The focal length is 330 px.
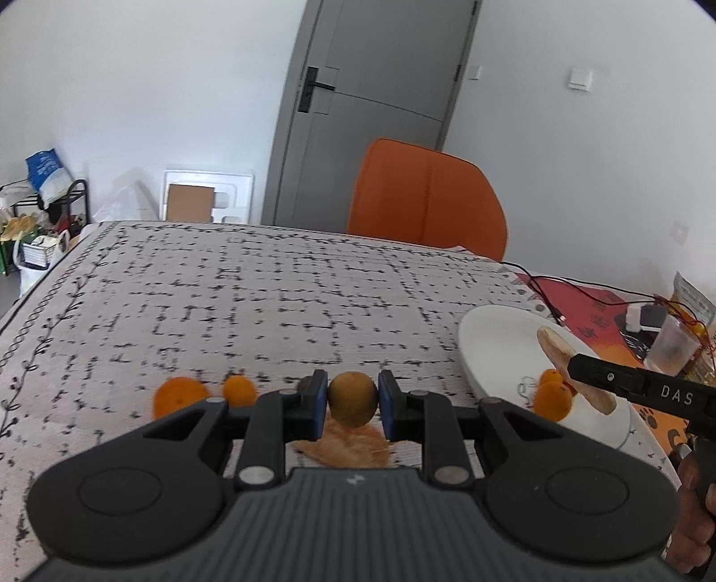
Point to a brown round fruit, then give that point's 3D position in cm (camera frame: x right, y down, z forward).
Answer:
(352, 399), at (-0.1, 4.0, 12.9)

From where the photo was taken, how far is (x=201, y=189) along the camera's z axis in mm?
1460

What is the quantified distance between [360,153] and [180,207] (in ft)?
3.15

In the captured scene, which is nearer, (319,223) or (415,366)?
(415,366)

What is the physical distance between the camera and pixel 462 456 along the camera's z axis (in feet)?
0.21

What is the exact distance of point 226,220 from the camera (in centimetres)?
159.8

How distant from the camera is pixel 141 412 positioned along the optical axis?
0.590 feet

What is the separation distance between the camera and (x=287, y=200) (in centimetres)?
165.5

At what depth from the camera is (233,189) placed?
60.52 inches

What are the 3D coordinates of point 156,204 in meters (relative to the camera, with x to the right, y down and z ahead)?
(-1.030, -0.489, 1.460)

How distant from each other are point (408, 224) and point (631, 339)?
0.59 m

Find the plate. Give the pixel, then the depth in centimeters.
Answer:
(497, 340), 32.8 centimeters

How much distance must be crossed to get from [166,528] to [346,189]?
5.811ft

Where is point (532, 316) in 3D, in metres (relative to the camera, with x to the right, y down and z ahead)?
(0.210, 0.021, 0.354)

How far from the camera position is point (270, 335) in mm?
276

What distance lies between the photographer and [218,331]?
26.3 cm

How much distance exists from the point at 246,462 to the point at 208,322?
0.766 feet

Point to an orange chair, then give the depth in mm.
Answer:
(425, 197), 825 mm

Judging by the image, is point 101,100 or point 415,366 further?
point 101,100

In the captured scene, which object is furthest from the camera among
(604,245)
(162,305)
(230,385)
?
(604,245)
